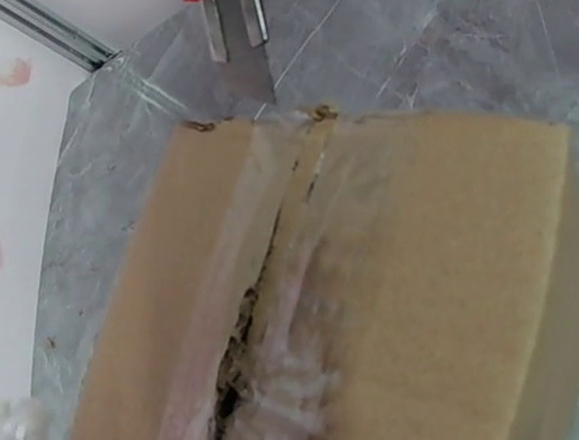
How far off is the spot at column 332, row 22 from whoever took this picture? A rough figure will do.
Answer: 40 cm.
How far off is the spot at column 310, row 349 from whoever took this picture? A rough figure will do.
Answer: 11 cm.
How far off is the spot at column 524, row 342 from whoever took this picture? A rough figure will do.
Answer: 9 cm.
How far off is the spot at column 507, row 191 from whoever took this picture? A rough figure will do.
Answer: 10 cm.
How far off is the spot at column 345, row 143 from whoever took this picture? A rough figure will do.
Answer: 13 cm.
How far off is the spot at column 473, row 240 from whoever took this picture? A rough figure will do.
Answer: 10 cm.
